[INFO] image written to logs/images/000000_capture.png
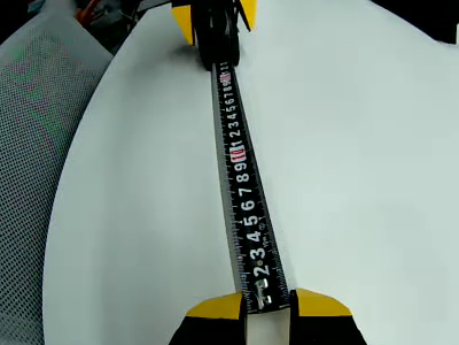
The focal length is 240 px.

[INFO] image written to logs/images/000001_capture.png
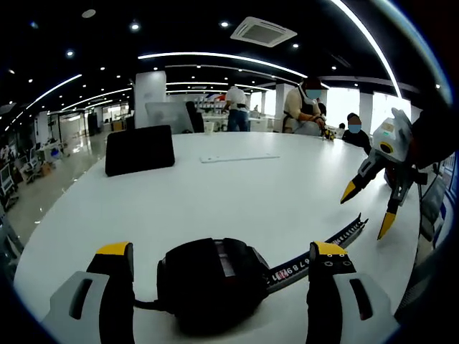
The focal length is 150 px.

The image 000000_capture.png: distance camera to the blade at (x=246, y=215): 14 centimetres
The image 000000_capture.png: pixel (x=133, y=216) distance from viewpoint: 17 centimetres
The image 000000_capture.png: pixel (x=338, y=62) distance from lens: 23 centimetres
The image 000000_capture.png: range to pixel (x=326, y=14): 31 centimetres
